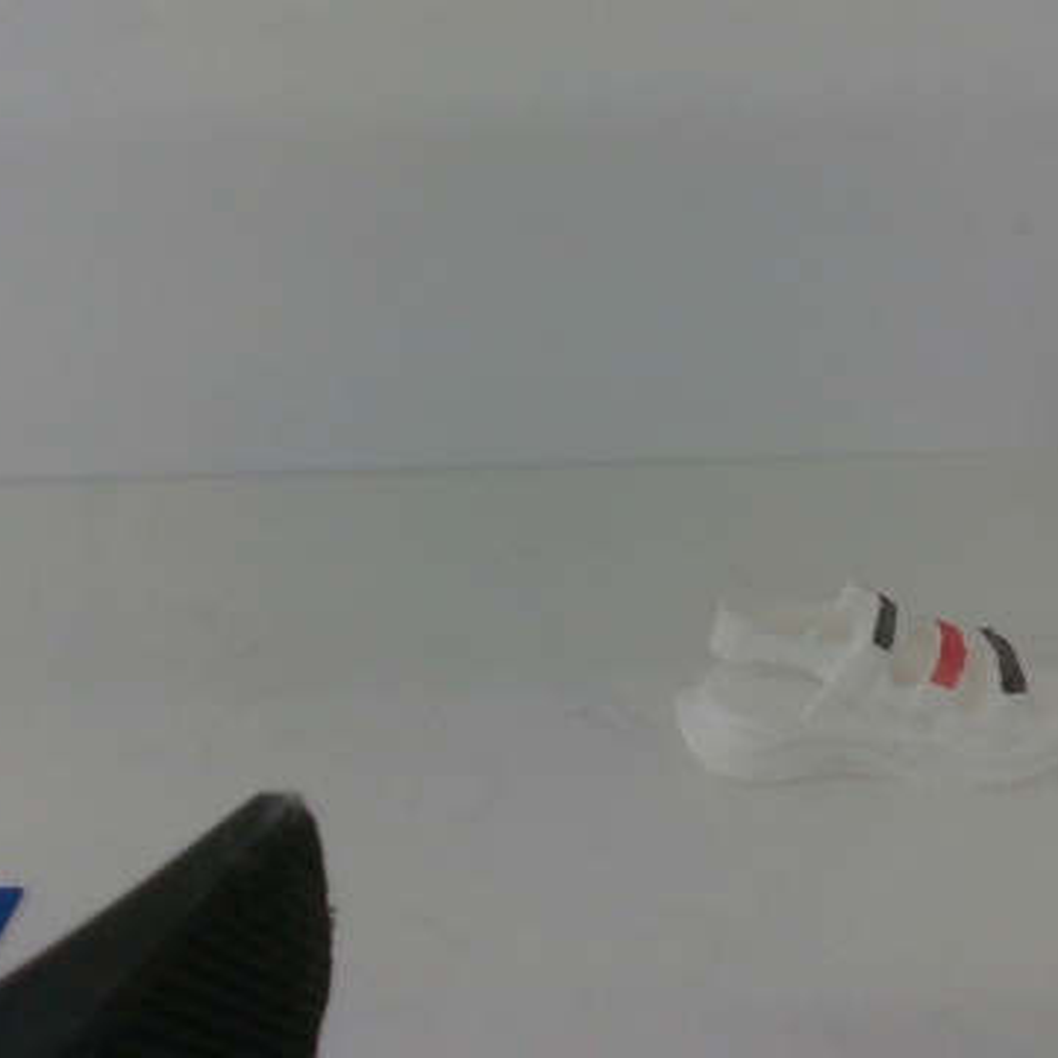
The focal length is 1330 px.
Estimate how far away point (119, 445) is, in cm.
64.9
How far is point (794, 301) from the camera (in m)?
0.637
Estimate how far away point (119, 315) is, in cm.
62.0
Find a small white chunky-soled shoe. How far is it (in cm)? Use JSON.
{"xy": [844, 692], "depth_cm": 42.0}
